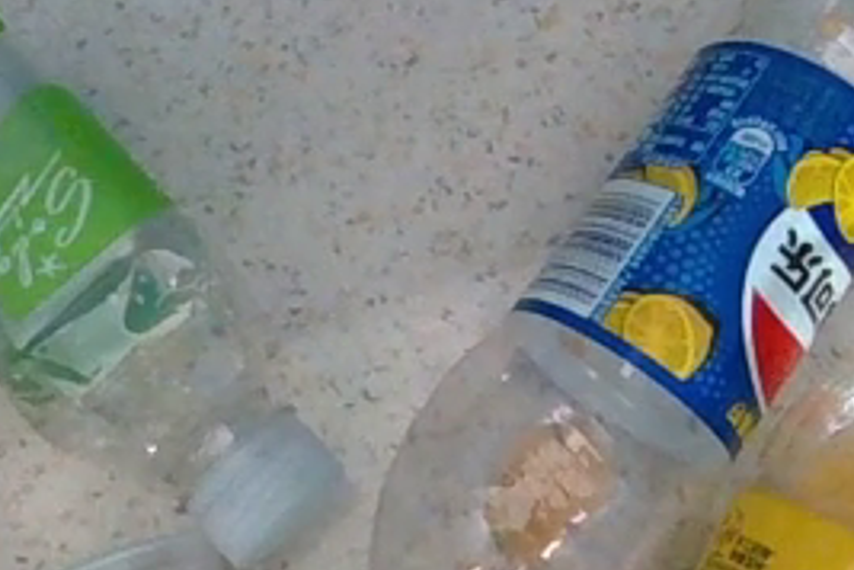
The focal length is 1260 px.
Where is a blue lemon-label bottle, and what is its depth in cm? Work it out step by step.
Location: (535, 513)
Endpoints: (558, 245), (773, 401)
Size in the image = sqrt((773 - 558)**2 + (401 - 245)**2) = 266 px
Physical size ~ 5.4 cm
Depth = focal length * physical size / size in the image = 1260 * 5.4 / 266 = 25.6 cm
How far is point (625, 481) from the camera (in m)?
0.25
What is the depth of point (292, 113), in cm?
33.0
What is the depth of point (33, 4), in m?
0.34
